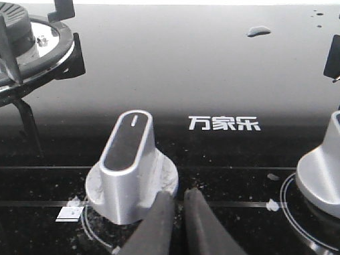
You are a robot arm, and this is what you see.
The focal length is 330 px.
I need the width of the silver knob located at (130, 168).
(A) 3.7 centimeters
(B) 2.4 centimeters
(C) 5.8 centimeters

(A) 3.7 centimeters

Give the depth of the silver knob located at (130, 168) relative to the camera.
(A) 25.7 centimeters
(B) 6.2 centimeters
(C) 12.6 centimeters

(C) 12.6 centimeters

